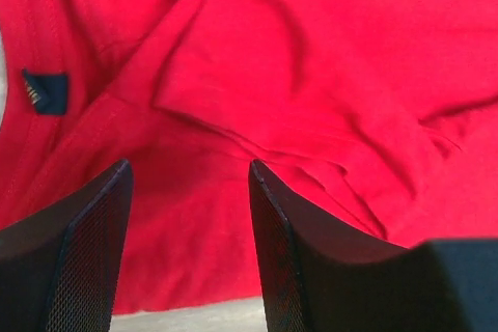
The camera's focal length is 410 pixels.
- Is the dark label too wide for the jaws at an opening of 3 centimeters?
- No.
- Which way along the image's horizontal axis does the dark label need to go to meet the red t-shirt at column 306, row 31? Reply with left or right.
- Right.
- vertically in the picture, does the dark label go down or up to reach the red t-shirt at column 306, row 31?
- Up.
